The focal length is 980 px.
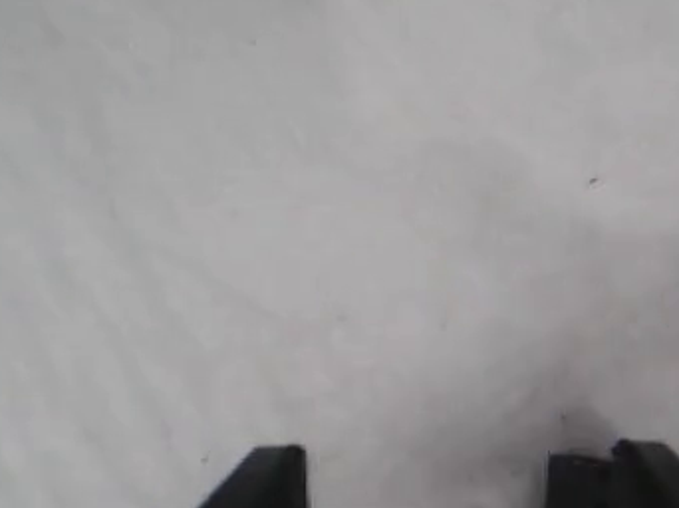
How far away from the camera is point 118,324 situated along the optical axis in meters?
0.195

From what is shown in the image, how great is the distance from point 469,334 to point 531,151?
0.042 metres

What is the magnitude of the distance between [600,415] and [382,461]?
0.045 metres

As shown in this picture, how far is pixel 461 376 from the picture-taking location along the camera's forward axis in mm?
196

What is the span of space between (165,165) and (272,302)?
0.115 ft

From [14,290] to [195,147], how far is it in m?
0.044

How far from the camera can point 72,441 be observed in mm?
191

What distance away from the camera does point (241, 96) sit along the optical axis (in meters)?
0.205

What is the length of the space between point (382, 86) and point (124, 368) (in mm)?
77

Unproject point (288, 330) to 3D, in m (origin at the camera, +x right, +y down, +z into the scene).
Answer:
(-0.010, 0.015, 0.196)

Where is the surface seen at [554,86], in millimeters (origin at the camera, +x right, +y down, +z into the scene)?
(47, -36, 208)

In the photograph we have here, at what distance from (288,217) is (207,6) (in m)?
0.048

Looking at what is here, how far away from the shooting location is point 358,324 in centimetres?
19.7

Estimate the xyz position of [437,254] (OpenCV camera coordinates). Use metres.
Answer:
(0.020, 0.000, 0.201)

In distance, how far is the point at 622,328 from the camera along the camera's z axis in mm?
199

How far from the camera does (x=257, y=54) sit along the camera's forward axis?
207 millimetres

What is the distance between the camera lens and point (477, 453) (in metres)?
0.194

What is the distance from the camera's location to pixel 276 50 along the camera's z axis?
207 millimetres
